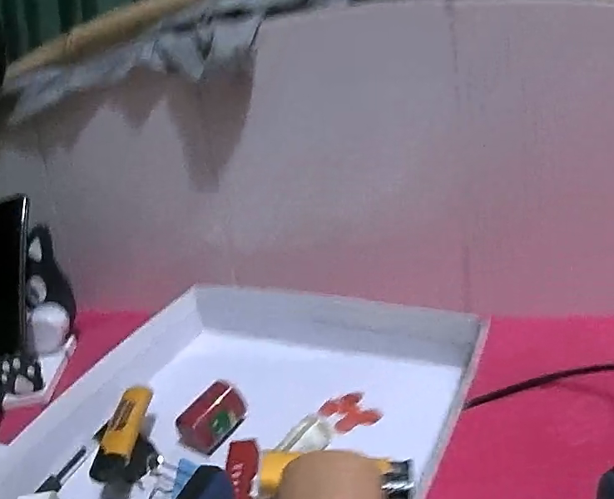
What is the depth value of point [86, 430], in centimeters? Somewhere near 33.2cm.
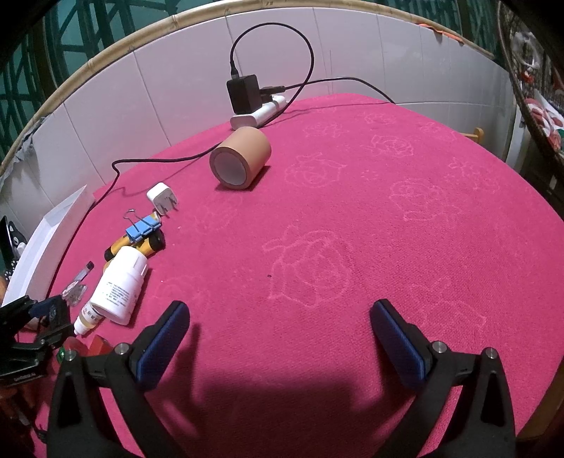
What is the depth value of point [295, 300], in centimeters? Somewhere near 12.9cm.
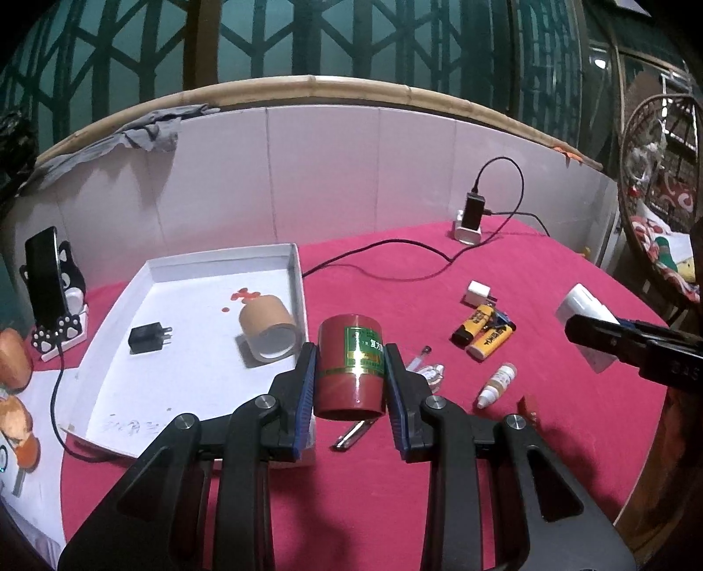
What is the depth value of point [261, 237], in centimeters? Somewhere near 44.3cm.
